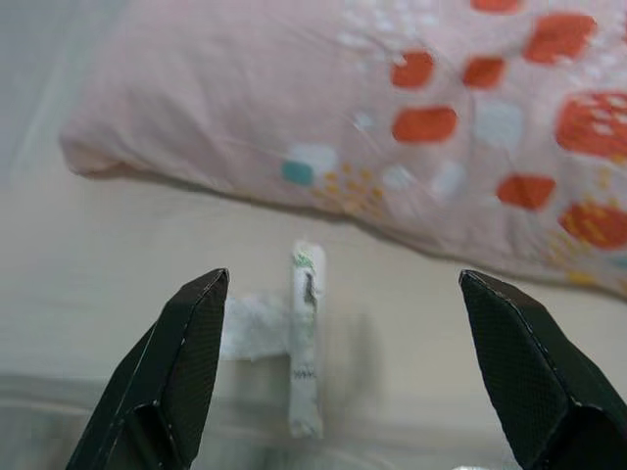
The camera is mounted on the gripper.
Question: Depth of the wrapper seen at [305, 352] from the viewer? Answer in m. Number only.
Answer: 0.294

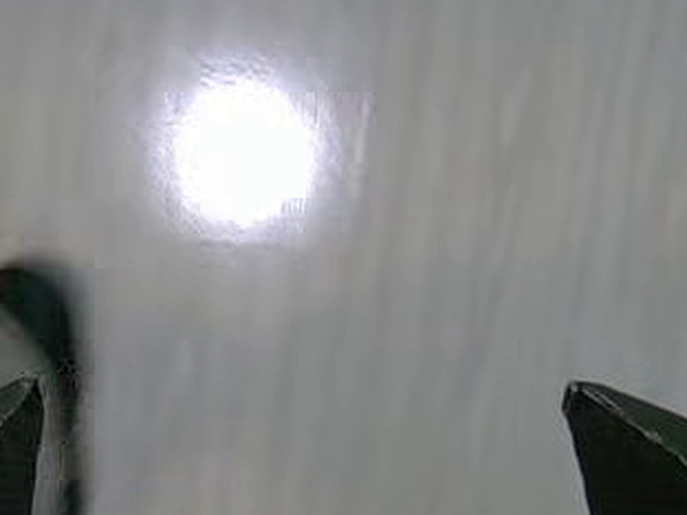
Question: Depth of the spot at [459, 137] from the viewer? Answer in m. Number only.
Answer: 0.673

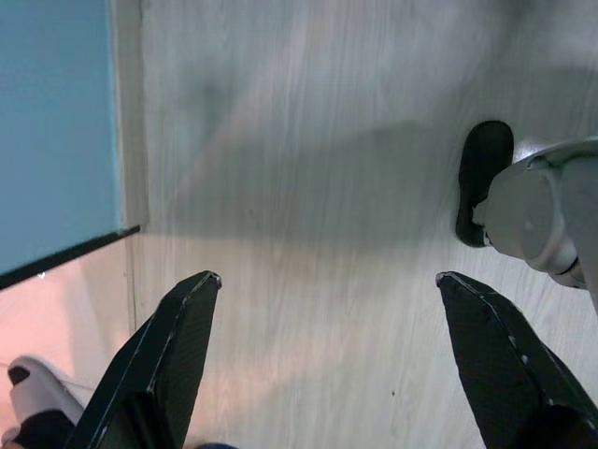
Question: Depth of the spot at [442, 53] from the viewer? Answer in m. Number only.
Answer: 0.548

